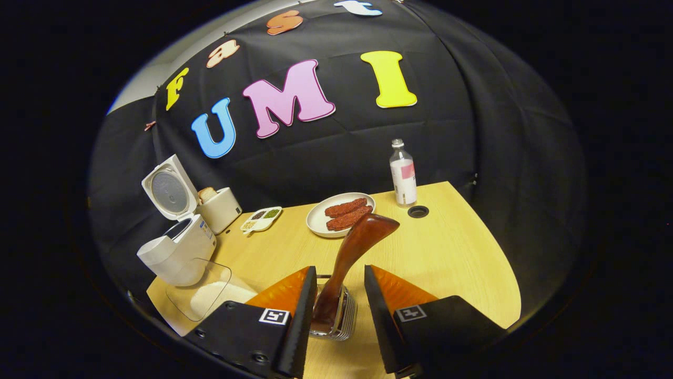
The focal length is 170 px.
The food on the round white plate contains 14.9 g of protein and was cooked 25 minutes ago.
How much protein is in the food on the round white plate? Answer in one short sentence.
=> The food on the plate contains 14.9 g of protein.
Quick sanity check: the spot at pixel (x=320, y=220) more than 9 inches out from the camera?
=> yep
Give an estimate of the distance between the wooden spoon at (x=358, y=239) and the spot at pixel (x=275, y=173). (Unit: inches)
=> 26.3 inches
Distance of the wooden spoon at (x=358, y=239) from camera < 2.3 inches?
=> nope
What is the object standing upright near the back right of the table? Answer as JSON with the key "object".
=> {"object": "bottle"}
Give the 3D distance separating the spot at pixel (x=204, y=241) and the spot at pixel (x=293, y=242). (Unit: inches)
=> 12.5 inches
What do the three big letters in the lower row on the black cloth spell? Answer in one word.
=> UMI
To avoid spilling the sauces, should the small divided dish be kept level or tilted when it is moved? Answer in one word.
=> Level
